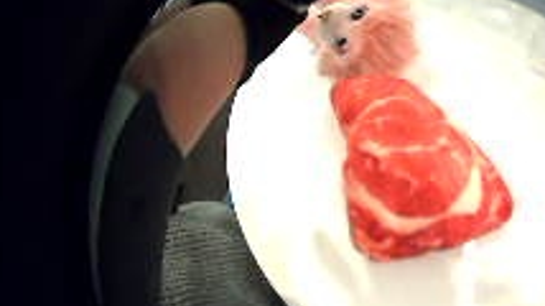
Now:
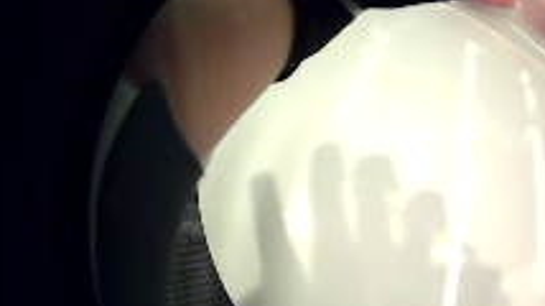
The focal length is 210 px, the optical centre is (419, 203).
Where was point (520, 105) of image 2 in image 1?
[478, 88]
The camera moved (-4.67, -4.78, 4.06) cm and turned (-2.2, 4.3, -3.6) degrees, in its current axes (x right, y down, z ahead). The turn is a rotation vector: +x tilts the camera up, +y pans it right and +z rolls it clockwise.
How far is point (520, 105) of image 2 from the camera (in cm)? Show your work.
Same point in image 1: (478, 88)
Lens distortion: too large to triangulate
Depth by eye ≈ 20.8 cm
